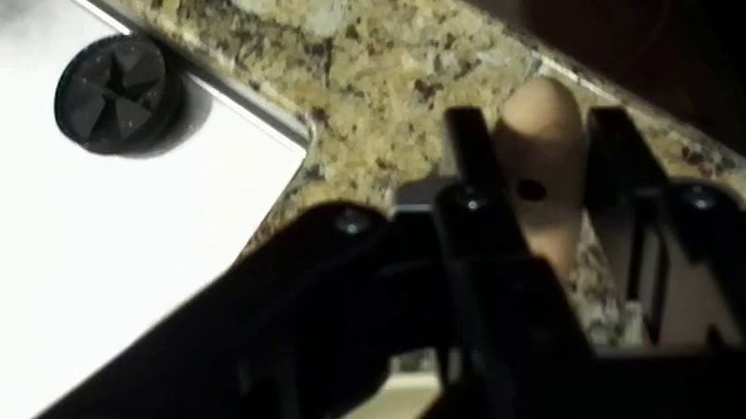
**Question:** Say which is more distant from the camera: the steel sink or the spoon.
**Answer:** The steel sink.

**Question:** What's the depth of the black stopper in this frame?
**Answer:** 22.2 inches.

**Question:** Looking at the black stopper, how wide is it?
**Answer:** 3.5 inches.

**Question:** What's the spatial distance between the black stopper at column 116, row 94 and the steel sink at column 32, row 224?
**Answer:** 4.4 inches.

